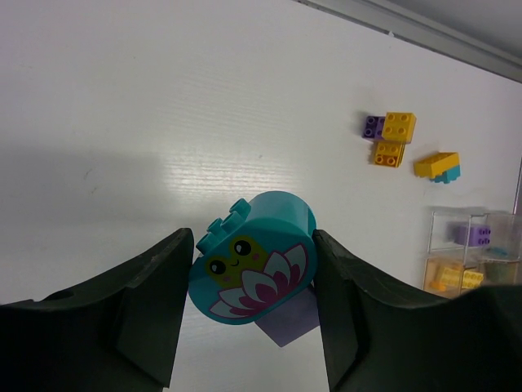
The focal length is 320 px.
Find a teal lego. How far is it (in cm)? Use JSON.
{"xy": [256, 260], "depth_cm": 12.8}
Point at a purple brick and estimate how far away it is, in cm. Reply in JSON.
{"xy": [294, 318], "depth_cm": 13.6}
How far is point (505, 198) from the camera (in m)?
0.604
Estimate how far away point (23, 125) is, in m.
0.271
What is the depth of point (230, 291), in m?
0.135
